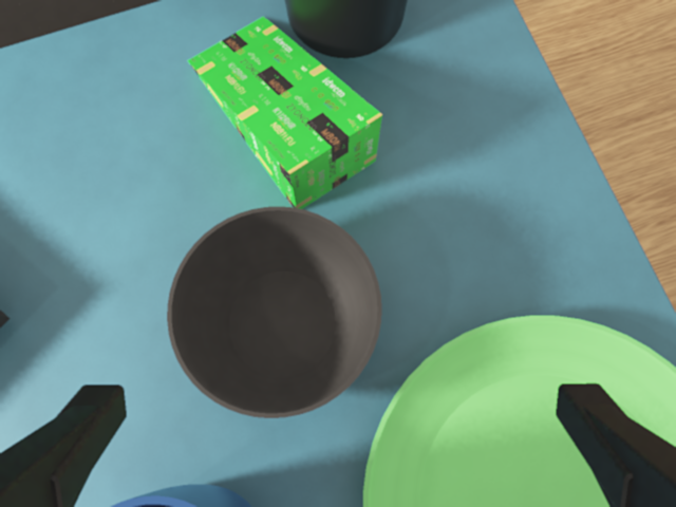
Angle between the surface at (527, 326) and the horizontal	36 deg
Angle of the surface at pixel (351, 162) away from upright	0 deg
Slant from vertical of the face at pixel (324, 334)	90 deg
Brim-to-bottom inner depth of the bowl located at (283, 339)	5 centimetres
